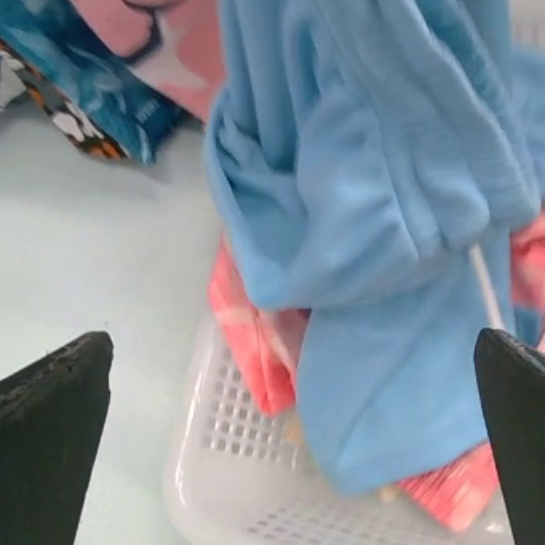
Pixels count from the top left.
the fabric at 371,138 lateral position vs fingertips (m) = right by 0.03
